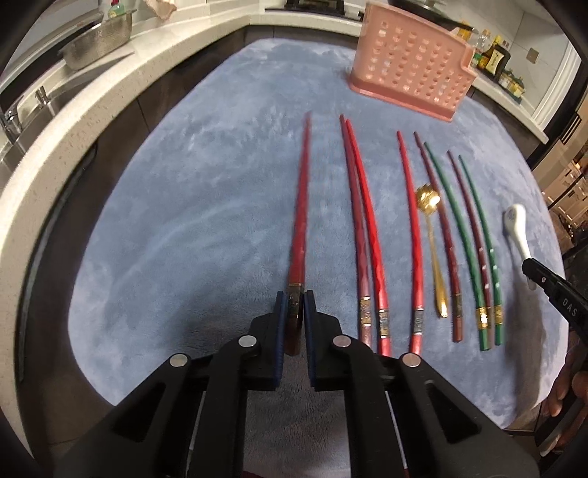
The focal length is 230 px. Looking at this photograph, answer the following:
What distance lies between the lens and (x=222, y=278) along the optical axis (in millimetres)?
144

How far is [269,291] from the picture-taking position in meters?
0.143

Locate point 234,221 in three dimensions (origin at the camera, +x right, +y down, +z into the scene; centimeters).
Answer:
(-4.4, -1.3, 16.2)

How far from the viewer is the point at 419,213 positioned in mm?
180

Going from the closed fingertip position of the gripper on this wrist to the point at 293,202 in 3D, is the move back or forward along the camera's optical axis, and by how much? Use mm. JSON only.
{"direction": "forward", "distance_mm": 42}

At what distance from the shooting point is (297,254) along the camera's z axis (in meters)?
0.153

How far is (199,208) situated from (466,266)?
0.237 meters

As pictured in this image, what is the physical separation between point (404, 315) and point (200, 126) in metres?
0.262

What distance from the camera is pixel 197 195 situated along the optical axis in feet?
0.558

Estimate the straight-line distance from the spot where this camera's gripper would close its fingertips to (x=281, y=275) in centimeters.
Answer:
2.2

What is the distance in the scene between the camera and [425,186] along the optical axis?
18.1 cm

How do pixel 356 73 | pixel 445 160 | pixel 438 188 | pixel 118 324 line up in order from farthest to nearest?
pixel 356 73, pixel 445 160, pixel 438 188, pixel 118 324

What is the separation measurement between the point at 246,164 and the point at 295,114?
93mm

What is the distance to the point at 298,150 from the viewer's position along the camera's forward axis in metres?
0.199

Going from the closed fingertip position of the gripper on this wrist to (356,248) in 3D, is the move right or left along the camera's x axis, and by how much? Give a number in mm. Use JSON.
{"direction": "right", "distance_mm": 45}

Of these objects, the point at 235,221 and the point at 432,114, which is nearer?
the point at 235,221

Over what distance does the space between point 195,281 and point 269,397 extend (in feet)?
0.298

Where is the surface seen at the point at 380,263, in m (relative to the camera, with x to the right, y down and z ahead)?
(0.061, 0.018, 0.153)

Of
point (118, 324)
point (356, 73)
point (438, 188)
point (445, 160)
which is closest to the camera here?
point (118, 324)

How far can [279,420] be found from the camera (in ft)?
0.350

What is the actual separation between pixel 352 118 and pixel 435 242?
0.544 ft

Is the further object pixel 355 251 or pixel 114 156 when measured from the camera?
pixel 114 156

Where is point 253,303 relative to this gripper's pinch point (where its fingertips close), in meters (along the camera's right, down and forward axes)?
(-0.026, 0.006, 0.008)

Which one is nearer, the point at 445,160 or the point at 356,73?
the point at 445,160

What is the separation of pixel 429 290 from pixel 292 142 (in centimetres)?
17.8

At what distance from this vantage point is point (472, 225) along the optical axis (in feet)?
0.594

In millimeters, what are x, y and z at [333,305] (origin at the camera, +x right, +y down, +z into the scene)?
(26, 44, 142)
